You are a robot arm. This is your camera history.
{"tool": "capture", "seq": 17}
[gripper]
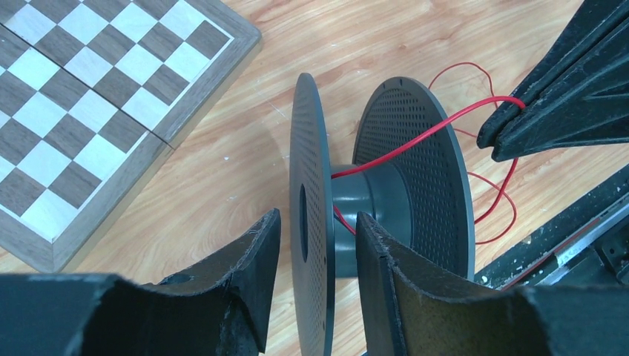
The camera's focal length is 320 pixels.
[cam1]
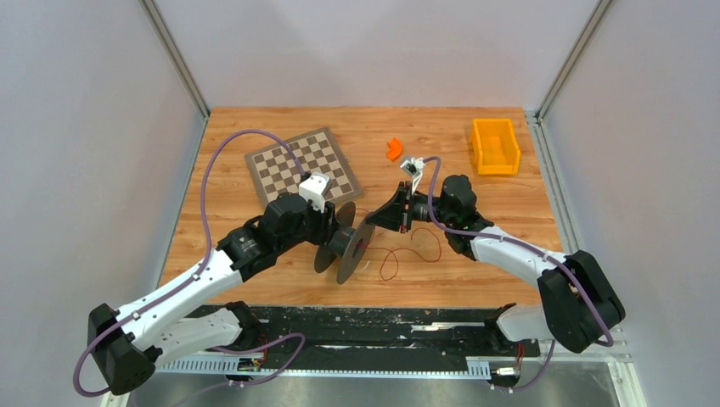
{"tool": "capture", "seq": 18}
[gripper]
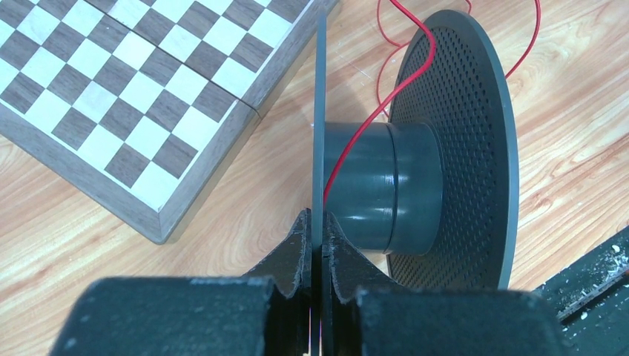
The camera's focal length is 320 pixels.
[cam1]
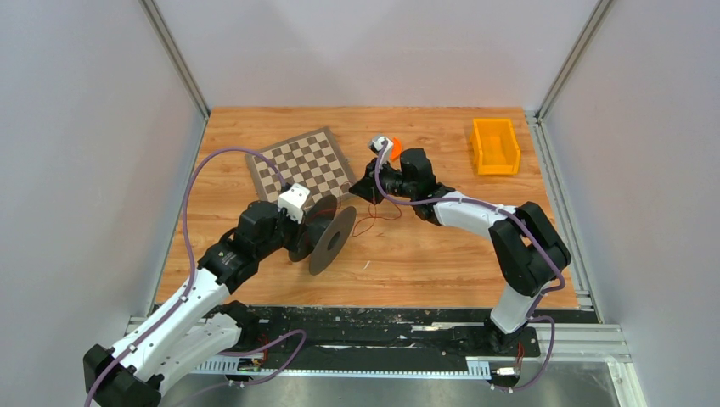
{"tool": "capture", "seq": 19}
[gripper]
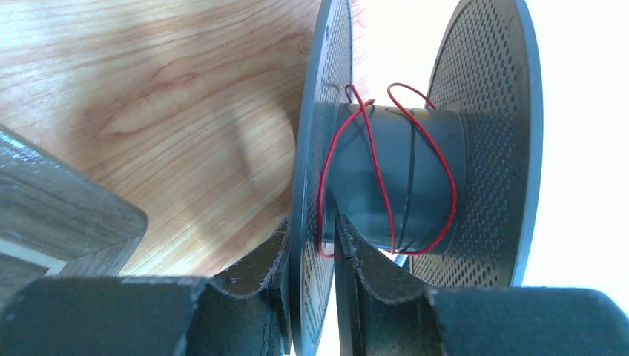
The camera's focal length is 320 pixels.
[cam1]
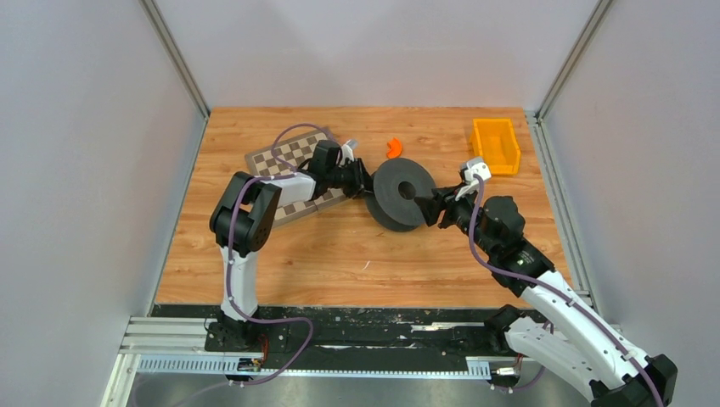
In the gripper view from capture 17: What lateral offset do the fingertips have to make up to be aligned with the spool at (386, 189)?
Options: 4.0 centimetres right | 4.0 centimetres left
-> 4.0 centimetres right
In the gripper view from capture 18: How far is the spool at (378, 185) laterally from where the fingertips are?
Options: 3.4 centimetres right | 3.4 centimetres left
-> 3.4 centimetres right
